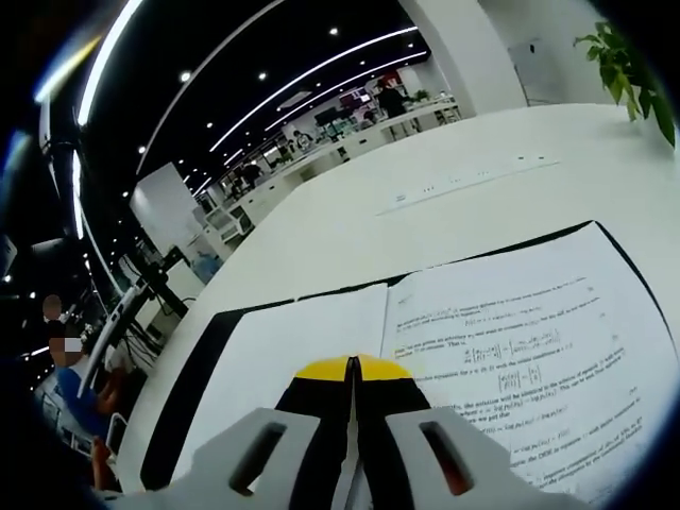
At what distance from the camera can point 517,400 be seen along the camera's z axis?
0.06 m

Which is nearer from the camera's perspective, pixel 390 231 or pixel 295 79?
pixel 390 231

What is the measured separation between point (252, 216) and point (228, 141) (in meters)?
3.95

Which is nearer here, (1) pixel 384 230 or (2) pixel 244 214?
(1) pixel 384 230

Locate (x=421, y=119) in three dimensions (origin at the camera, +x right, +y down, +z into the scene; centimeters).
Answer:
(143.4, -280.5, 366.2)

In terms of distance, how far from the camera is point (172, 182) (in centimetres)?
335.5

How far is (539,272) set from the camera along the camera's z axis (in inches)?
4.18

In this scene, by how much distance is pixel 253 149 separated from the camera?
16.832 feet

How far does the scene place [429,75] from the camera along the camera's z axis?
433.2 cm

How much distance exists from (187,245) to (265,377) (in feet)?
14.88

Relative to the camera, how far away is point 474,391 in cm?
8.0

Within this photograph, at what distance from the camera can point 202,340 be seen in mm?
268

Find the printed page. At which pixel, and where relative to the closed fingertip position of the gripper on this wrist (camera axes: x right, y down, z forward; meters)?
[530, 339], offset (0.089, -0.021, -0.044)

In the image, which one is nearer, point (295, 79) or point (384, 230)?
point (384, 230)

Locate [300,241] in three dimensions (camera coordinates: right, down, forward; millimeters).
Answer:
(-83, -32, 374)

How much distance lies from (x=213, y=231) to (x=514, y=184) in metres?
3.43

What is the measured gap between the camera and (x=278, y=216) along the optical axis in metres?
0.63

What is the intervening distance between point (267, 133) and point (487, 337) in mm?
6477
